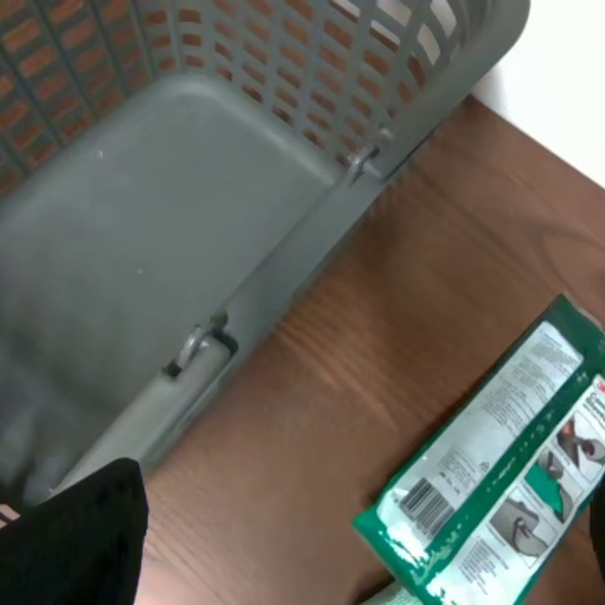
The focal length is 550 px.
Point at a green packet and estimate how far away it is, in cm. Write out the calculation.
Location: (466, 521)
Endpoints: (455, 415), (573, 520)
Size in pixels = √((573 - 455)² + (520 - 415)²) = 158 px
Real size ≈ 13.2 cm
Distance = focal length · real size / size in pixels = 550 · 13.2 / 158 = 45.9 cm
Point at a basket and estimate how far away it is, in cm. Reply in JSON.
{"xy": [120, 158], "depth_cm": 48.7}
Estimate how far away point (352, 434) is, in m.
0.46
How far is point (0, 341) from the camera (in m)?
0.43
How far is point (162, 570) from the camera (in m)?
0.40
